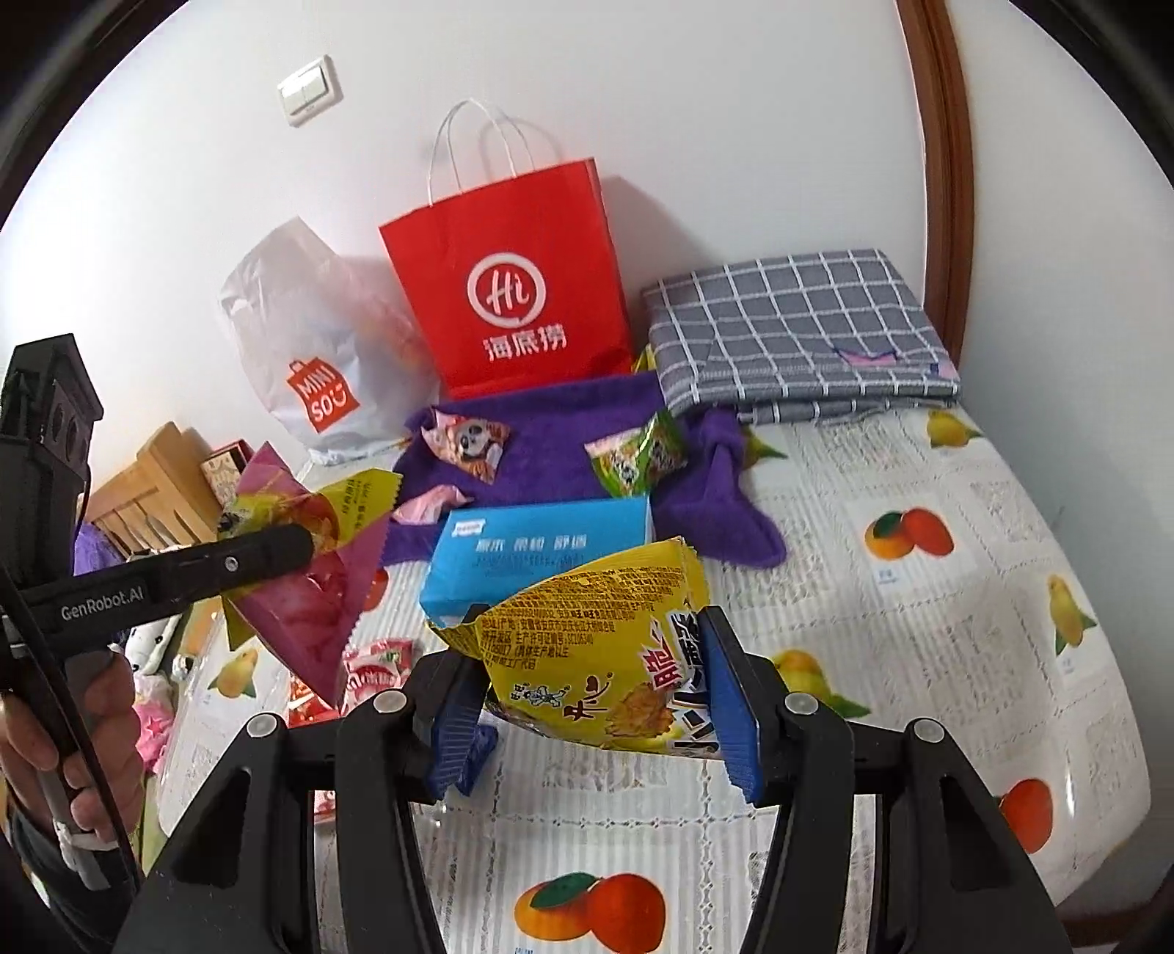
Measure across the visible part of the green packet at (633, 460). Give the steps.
Physical span ≈ 8.0 cm
Endpoints: (598, 477), (682, 438)
Span in the image = √((682 - 598)² + (477 - 438)²) = 93 px
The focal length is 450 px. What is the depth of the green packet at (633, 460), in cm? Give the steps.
Distance from the camera = focal length · physical span / span in the image = 450 · 8.0 / 93 = 38.7 cm
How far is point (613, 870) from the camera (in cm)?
18.4
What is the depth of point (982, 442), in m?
0.337
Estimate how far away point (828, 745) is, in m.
0.061
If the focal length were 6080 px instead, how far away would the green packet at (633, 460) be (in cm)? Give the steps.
Distance from the camera = focal length · physical span / span in the image = 6080 · 8.0 / 93 = 523.0 cm
